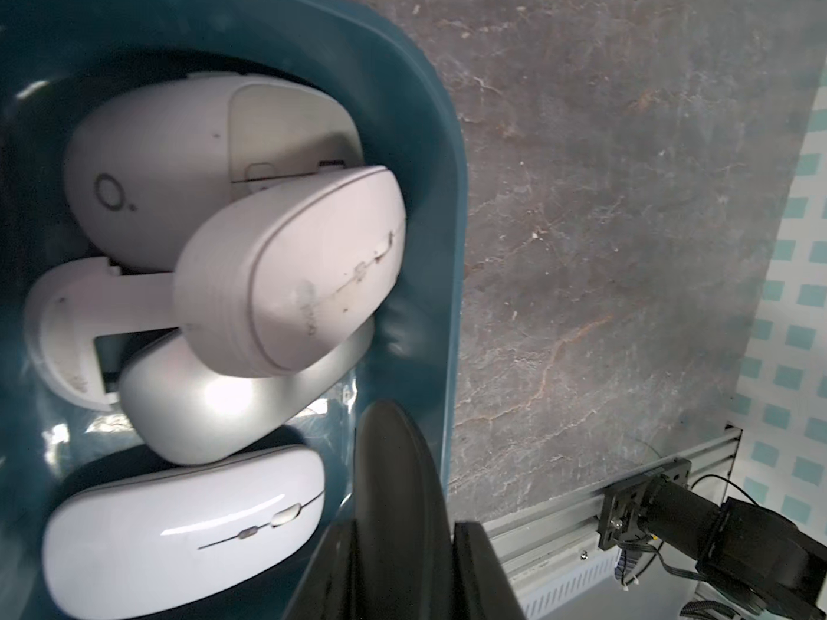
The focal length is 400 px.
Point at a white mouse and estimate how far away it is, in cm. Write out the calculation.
Location: (160, 539)
Opposite edges: (171, 470), (202, 597)
Size in pixels = sqrt((202 - 171)^2 + (597 - 470)^2) = 131 px
Physical size ≈ 5.6 cm
Distance from the camera = focal length * physical size / size in pixels = 400 * 5.6 / 131 = 17.1 cm
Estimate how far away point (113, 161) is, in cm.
12.5
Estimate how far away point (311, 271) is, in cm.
12.8
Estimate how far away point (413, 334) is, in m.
0.185
